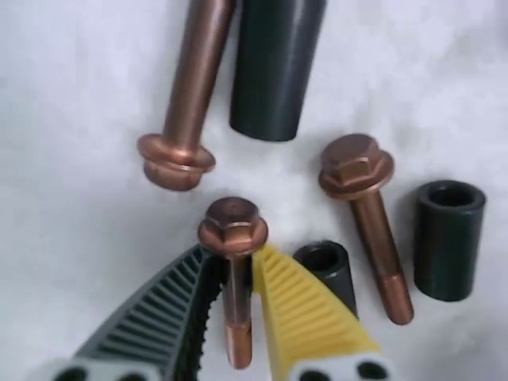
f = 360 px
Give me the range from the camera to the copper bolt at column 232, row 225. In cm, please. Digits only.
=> 10.2
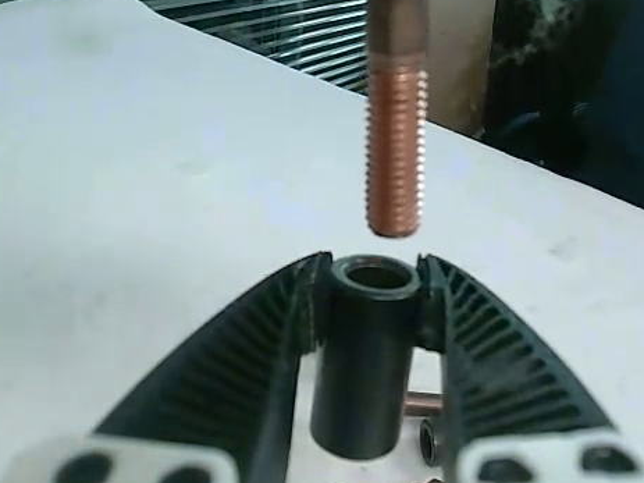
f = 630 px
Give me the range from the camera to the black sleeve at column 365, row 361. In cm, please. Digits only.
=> 12.1
